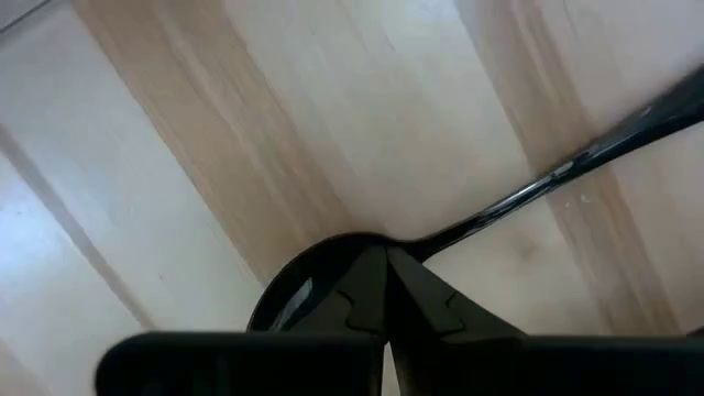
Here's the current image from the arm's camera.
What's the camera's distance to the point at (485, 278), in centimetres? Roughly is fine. 11 cm
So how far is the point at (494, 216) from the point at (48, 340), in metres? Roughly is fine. 0.15 m
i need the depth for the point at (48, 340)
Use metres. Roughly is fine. 0.12 m
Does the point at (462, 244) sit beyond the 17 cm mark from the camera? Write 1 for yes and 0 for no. 0
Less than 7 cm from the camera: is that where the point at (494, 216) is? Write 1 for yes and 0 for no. 0
